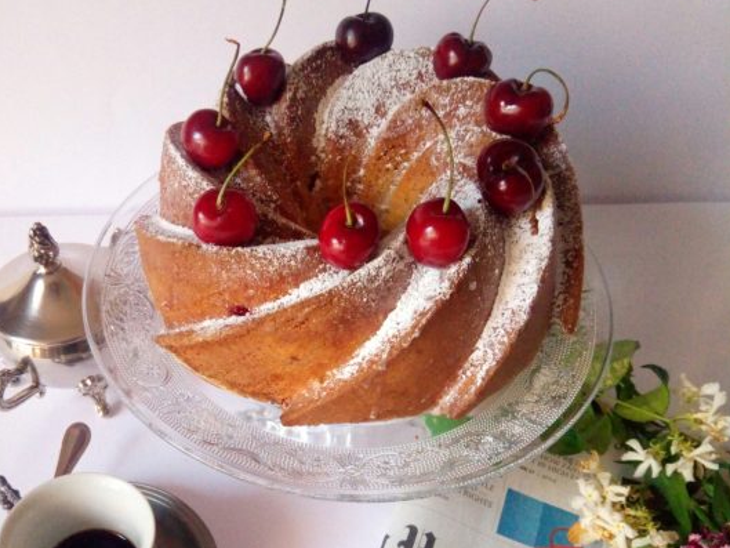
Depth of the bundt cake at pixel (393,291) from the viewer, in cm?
49.0 cm.

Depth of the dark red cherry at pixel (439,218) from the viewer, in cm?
46.6 cm.

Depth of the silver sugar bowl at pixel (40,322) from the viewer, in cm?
59.0 cm.

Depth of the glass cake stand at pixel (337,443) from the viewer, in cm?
54.0 cm.

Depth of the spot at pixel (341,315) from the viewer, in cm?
49.0 cm.

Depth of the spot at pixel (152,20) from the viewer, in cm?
60.4 cm.

